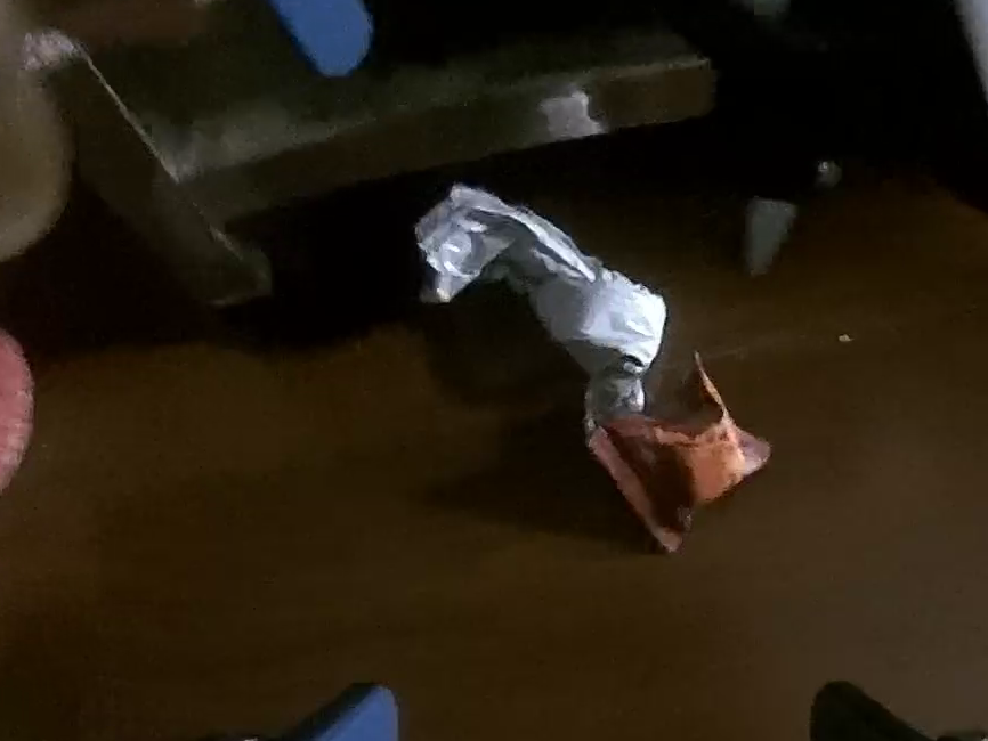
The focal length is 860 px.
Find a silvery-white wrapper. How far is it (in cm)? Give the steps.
Pixel: (604, 317)
Edge pixels: (430, 211), (644, 376)
Span in pixels = √((644 - 430)² + (376 - 211)²) = 270 px
True span ≈ 10.8 cm
Distance from the camera = focal length · true span / span in pixels = 860 · 10.8 / 270 = 34.4 cm
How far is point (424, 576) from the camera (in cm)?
35.1
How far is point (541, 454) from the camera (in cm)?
35.9
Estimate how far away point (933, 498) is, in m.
0.345
